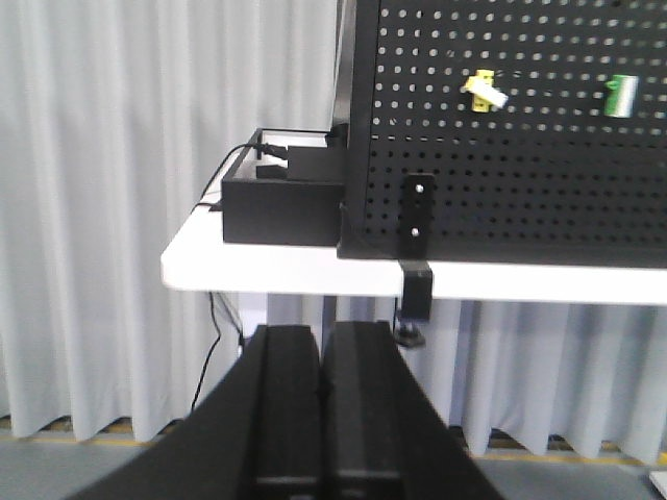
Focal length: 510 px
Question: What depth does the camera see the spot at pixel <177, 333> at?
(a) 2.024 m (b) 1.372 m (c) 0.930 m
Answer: b

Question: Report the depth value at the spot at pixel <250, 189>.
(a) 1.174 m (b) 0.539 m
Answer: b

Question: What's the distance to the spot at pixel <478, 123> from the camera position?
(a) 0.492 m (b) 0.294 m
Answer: a

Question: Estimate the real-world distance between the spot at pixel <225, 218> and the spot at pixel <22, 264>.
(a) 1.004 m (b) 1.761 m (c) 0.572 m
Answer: a

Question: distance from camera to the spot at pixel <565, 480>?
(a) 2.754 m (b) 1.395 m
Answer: b

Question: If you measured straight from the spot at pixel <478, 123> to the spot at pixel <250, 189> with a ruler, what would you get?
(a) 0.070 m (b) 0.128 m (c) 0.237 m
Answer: c

